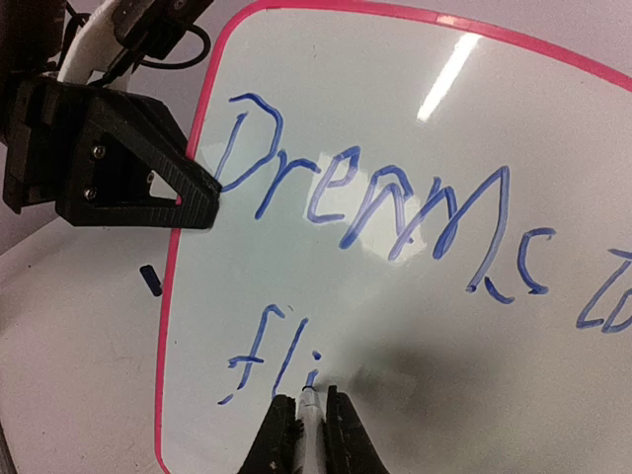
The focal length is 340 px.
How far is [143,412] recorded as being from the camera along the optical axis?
0.248 m

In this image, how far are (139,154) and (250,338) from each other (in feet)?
0.303

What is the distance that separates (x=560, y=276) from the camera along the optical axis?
3.67 inches

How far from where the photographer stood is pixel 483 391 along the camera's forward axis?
0.349ft

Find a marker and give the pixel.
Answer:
[310, 404]

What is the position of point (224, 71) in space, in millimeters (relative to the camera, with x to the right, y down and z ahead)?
(-37, -73, 136)

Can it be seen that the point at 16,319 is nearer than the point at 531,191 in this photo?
No

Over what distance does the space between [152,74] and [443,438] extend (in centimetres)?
57.7

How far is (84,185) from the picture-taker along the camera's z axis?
0.133 m

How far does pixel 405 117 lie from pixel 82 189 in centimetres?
14.2

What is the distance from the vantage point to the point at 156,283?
1.095 ft

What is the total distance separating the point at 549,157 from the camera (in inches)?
3.61

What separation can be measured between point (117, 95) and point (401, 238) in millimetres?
137

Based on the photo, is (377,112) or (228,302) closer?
(377,112)

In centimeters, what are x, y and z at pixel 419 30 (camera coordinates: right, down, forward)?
(4.0, -7.5, 10.3)

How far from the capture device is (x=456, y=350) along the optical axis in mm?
110

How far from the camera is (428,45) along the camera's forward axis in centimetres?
10.3

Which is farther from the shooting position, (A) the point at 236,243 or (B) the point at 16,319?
(B) the point at 16,319
